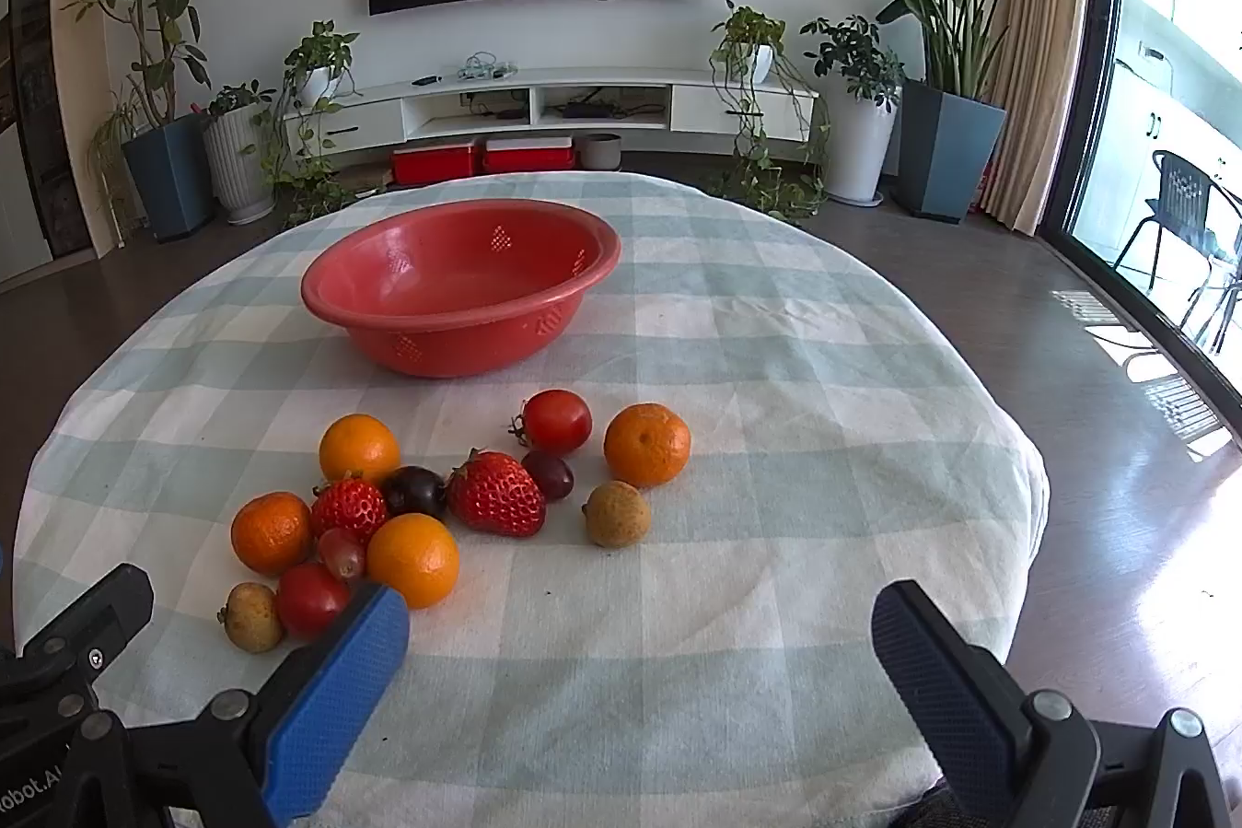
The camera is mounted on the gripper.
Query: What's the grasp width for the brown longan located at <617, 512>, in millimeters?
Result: Something like 26 mm.
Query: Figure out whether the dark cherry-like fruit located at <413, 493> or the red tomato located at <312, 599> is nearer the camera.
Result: The red tomato is nearer.
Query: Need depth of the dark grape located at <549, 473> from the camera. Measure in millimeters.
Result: I'd estimate 241 mm.
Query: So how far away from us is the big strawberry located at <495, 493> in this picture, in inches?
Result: Its depth is about 8.6 in.
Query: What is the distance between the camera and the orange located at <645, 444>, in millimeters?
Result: It's about 242 mm away.
